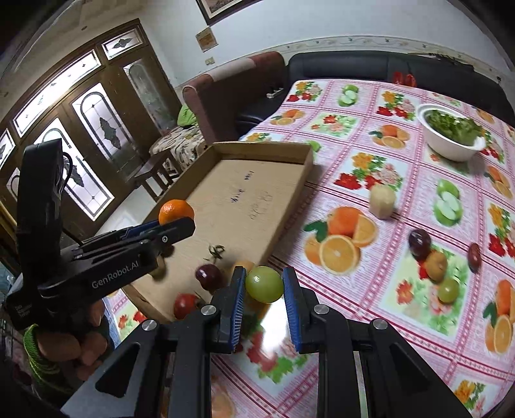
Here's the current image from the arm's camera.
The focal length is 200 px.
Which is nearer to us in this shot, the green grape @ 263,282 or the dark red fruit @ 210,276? the green grape
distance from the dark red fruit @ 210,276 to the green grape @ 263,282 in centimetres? 10.3cm
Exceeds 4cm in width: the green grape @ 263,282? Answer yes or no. no
